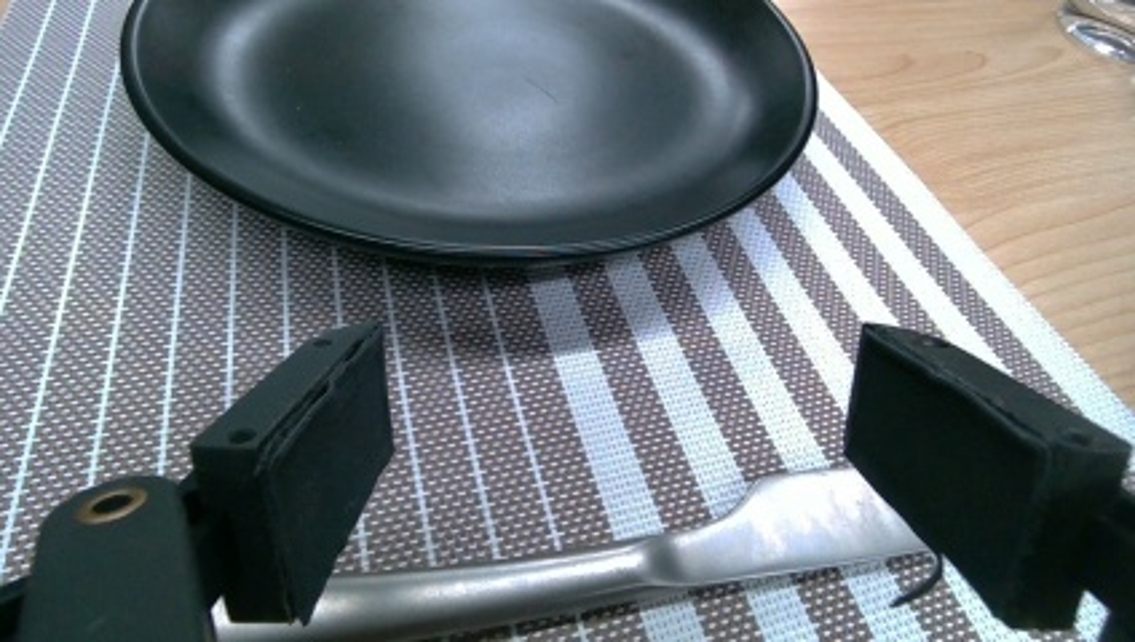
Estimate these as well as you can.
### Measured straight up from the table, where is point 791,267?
approximately 0.000 meters

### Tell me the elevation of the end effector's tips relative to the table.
approximately 0.031 meters

